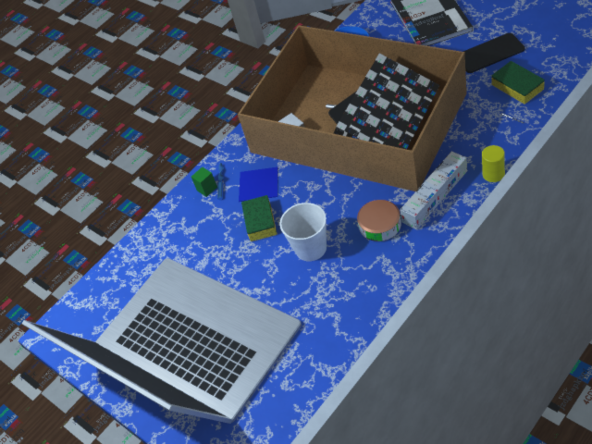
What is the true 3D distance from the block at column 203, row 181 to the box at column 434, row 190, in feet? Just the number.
1.6
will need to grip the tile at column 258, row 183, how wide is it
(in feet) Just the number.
0.3
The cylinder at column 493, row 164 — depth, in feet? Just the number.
5.5
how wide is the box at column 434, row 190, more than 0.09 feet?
Yes.
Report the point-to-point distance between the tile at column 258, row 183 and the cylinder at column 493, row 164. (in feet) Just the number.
1.6
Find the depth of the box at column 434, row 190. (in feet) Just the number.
5.6
